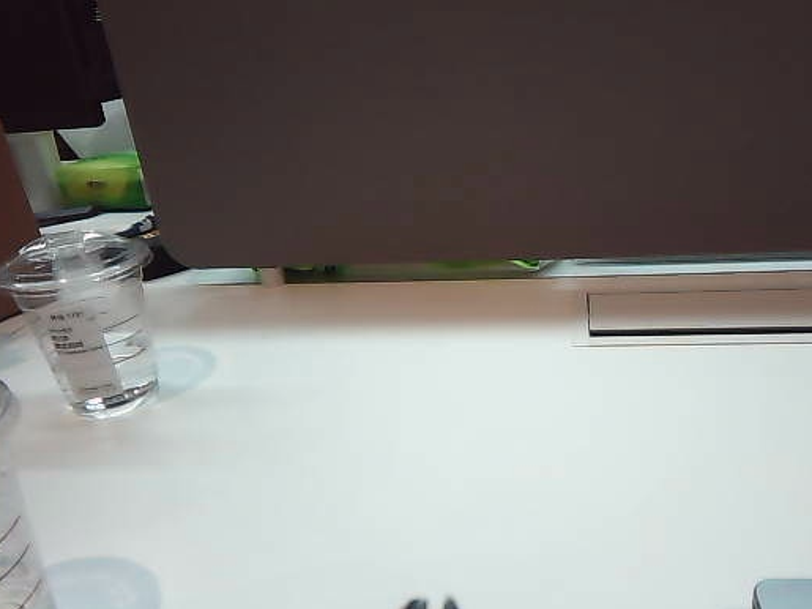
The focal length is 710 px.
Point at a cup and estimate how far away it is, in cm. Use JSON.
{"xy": [73, 283], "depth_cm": 44.6}
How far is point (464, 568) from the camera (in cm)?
34.1
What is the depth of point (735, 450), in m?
0.415
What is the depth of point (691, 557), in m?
0.339
